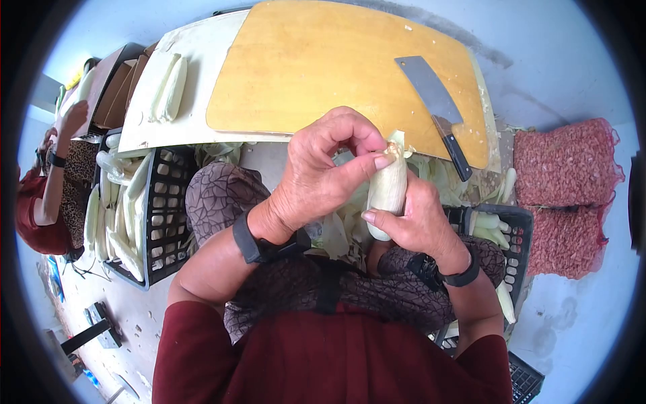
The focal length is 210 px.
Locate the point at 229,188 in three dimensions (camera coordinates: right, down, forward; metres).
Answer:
(-0.121, -0.017, 0.228)

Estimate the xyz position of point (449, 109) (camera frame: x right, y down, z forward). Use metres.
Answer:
(0.252, -0.197, 0.352)

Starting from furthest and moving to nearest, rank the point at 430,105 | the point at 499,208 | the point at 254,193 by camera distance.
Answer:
the point at 499,208
the point at 430,105
the point at 254,193

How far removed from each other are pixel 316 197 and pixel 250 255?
84 millimetres

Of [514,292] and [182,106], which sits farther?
[514,292]

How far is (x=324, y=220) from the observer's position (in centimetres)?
59.9

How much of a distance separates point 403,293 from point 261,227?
0.286 metres

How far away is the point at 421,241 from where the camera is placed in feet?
0.682

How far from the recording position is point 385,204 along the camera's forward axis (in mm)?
224

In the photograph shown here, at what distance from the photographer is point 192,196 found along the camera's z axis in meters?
0.214

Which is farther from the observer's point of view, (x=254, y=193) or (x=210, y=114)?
(x=210, y=114)

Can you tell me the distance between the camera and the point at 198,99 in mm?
316

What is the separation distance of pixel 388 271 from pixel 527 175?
0.750m

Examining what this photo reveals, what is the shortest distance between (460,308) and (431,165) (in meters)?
0.497

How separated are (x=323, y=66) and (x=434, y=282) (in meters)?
0.409

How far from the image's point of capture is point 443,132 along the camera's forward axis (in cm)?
34.0

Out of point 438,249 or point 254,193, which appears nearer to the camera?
point 438,249

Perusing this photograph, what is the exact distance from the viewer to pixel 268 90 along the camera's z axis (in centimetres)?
31.4

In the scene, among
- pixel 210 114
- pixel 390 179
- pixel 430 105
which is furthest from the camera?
pixel 430 105

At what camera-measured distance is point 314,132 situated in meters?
0.151

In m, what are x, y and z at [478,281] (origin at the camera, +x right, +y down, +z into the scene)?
(0.207, 0.110, 0.220)

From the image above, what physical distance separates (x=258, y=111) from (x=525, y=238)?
806 mm

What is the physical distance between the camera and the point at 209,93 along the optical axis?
0.319 metres
